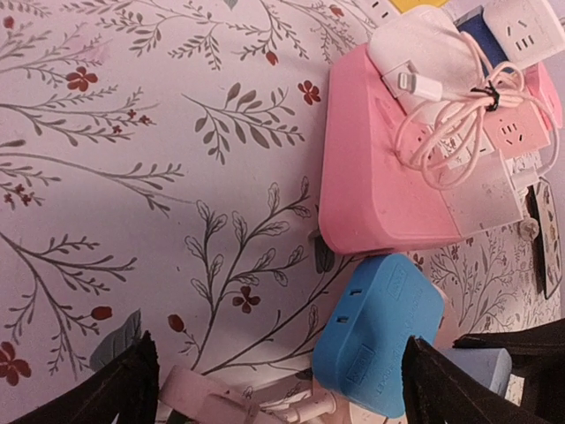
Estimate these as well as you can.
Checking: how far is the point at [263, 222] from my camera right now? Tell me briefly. The point at [263, 222] sits 14.1 cm from the camera.
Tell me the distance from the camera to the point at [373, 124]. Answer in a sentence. From the lens, the point at [373, 124] is about 12.9 cm away.
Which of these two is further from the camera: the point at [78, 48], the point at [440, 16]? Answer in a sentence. Checking the point at [78, 48] against the point at [440, 16], the farther from the camera turns out to be the point at [440, 16].
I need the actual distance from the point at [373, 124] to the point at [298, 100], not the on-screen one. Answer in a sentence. The vector from the point at [373, 124] to the point at [298, 100] has a length of 5.6 cm.
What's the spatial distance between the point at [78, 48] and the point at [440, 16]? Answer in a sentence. distance from the point at [78, 48] to the point at [440, 16] is roughly 19.4 cm
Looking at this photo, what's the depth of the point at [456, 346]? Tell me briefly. The camera depth at the point at [456, 346] is 13.3 cm.
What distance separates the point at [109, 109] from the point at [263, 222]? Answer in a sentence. A straight line from the point at [109, 109] to the point at [263, 222] would be 8.8 cm long.
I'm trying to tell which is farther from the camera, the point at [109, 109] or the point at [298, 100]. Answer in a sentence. When the point at [109, 109] and the point at [298, 100] are compared by camera distance, the farther is the point at [298, 100].
